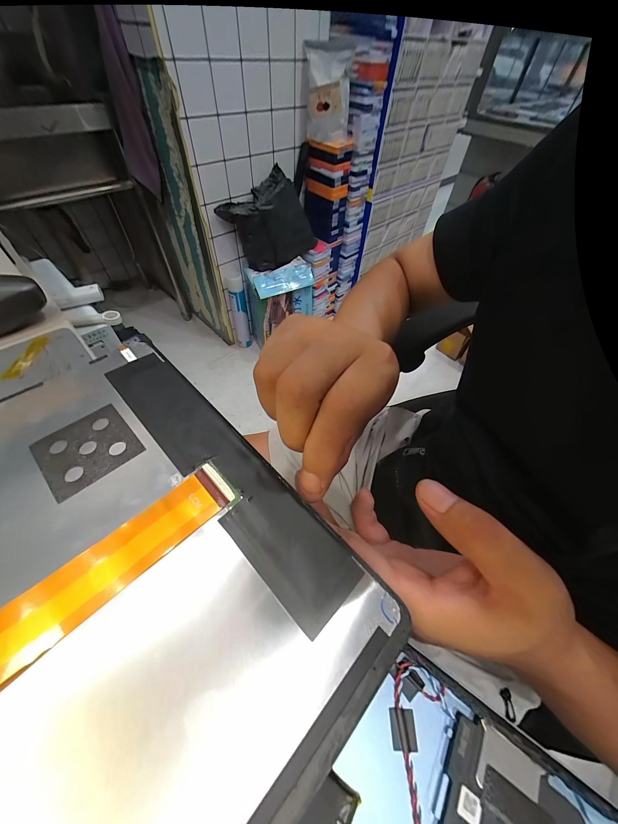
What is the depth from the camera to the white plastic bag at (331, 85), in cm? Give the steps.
Edges: (328, 40), (330, 142)
Actual size across the line of sight ≈ 33.3 cm
Apparent size = √((330 − 328)² + (142 − 40)²) = 102 px
Focal length ≈ 280 px
Distance = focal length × actual size / apparent size = 280 × 33.3 / 102 = 91.4 cm
